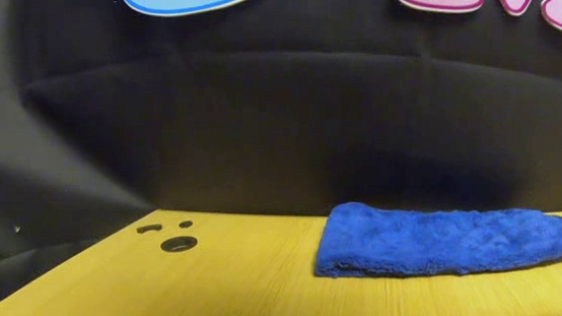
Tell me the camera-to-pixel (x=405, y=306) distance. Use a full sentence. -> Pixel (x=405, y=306) appears at a camera distance of 24.5 cm.
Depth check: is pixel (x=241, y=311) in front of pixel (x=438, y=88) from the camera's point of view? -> Yes
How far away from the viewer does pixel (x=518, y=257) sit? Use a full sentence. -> Pixel (x=518, y=257) has a depth from the camera of 26.3 cm.
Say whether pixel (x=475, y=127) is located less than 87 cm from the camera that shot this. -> Yes
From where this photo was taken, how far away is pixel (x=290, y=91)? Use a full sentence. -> Looking through the camera, pixel (x=290, y=91) is about 40.6 cm away.
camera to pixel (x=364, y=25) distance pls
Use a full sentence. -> The estimated depth of pixel (x=364, y=25) from the camera is 35.1 cm.
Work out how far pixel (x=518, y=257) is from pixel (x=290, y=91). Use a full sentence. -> The vector from pixel (x=518, y=257) to pixel (x=290, y=91) has a length of 35.3 cm.
